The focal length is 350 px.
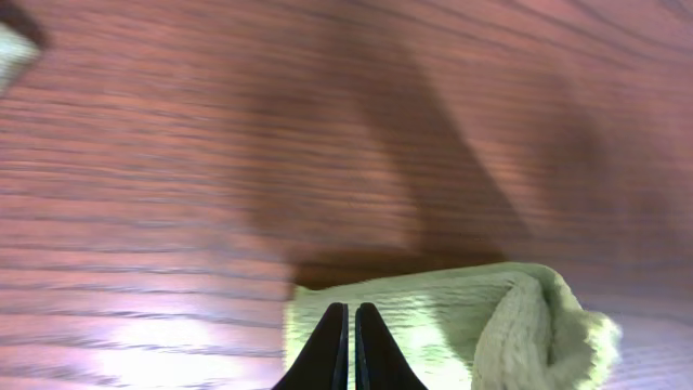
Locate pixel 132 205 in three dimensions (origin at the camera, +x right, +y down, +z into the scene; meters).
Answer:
(-0.099, 0.004, 0.160)

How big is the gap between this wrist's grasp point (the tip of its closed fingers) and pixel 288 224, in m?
0.091

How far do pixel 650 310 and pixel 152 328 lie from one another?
318 millimetres

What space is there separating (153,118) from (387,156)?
0.117 metres

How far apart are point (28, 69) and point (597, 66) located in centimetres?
31.6

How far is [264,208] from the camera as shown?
176 mm

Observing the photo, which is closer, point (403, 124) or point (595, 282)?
point (403, 124)

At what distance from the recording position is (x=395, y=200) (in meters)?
0.195

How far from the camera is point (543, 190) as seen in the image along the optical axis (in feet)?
0.727

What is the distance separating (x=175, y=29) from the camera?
0.164 m

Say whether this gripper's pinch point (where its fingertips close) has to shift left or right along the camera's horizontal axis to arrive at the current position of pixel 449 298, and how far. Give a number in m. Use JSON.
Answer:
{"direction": "right", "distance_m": 0.054}

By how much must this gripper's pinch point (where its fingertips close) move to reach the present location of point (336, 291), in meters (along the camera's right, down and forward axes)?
(-0.006, 0.016, 0.085)

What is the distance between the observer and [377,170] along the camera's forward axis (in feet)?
0.629

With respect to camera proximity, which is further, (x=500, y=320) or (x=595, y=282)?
(x=595, y=282)

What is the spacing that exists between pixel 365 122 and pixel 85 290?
15.5 centimetres

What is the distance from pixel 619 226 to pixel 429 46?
0.593ft

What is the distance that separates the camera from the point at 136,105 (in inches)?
6.30

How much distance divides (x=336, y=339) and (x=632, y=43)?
0.963ft

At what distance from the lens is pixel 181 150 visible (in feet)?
0.543

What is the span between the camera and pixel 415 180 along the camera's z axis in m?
0.198

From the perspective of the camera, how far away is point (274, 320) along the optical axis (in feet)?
0.584

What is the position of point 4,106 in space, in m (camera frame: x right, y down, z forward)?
(-0.145, -0.038, 0.147)

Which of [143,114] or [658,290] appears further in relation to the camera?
[658,290]

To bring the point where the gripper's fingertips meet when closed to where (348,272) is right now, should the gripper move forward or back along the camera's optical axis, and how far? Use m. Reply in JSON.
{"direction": "forward", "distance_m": 0.093}

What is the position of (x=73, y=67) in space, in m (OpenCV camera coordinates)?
(-0.122, -0.056, 0.153)
